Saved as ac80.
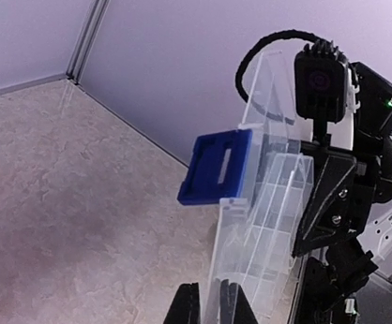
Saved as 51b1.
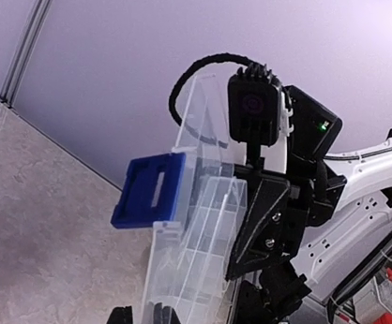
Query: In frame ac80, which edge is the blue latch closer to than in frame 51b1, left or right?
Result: Right
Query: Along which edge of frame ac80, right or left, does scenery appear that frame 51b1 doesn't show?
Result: Left
